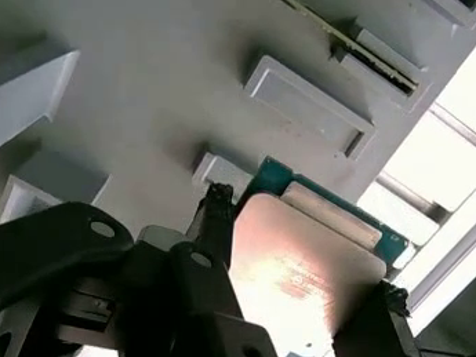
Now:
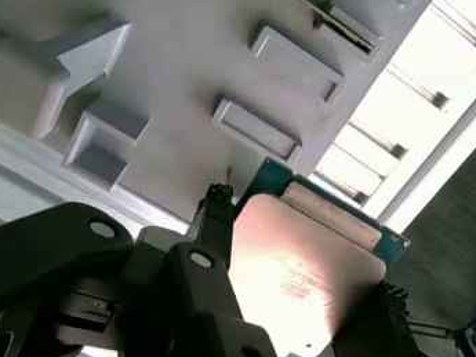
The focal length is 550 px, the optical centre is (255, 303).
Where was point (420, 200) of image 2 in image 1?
[465, 275]
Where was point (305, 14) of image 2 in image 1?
[320, 39]
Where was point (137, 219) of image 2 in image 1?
hidden
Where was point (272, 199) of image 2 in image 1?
moved
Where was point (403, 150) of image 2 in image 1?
[445, 213]
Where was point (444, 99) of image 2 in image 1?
out of view
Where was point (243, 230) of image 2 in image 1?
moved
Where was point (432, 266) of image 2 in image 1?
hidden
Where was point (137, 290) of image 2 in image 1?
on the gripper
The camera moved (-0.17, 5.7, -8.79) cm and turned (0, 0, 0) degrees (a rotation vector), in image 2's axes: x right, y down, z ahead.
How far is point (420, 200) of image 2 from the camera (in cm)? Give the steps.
Match in image 1: (465, 275)
Lens distortion: small
Without the rotation = (465, 275) rotated by (0, 0, 0) degrees = (465, 275)
Disparity in y = 275 - 200 = 75 px
Pixels from centre = 275 - 303 = -28 px
Depth = (focal length × move down - pixels from centre × move ahead) / disparity = (550 × 5.7 - (-28) × (-8.79)) / 75 = (3135 - 246.12) / 75 = 2888.88 / 75 = 38.5 cm
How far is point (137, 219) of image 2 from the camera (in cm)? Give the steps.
Match in image 1: hidden, so can't triangulate
Estimated depth ≈ 39.5 cm
